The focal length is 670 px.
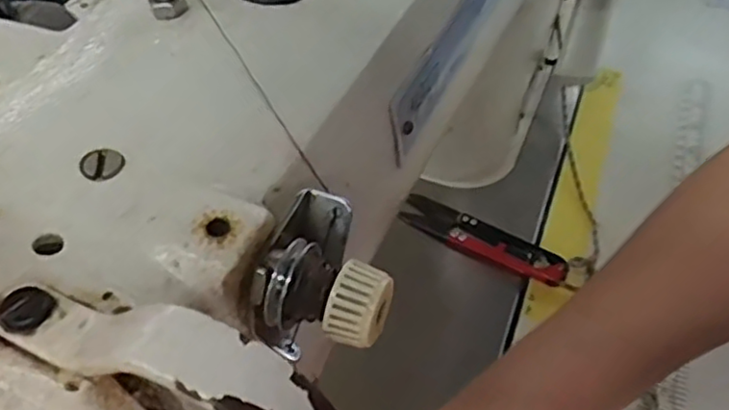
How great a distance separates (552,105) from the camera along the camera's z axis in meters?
0.466

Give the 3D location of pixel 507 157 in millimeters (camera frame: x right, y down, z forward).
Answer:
(96, -32, 448)

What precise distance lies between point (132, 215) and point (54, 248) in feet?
0.045

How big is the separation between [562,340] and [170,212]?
161mm

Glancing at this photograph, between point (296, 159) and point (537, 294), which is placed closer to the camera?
point (296, 159)

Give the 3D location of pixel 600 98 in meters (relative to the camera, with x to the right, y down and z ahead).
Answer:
(0.179, -0.080, 0.503)

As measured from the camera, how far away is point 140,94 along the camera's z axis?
0.443 ft

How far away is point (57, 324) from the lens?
10.0 cm

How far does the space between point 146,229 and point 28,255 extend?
0.019 metres

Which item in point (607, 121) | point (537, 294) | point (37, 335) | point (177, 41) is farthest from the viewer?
point (607, 121)

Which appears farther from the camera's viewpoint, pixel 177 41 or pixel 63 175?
pixel 177 41

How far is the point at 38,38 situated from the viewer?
15.8 cm

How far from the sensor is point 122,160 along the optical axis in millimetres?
125

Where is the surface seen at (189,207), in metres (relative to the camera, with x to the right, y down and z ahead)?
(-0.031, 0.000, 0.119)

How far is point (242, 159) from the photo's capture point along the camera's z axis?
0.423 ft

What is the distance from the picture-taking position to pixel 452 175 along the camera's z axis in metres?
0.433

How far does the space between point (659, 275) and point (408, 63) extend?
0.126m

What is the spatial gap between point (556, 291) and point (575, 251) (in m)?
0.060

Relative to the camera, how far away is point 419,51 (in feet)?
0.584

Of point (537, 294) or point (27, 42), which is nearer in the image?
point (27, 42)

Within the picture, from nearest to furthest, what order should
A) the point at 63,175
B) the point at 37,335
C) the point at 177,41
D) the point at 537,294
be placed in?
the point at 37,335, the point at 63,175, the point at 177,41, the point at 537,294

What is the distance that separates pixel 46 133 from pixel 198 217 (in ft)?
0.122

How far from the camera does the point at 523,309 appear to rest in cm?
37.0
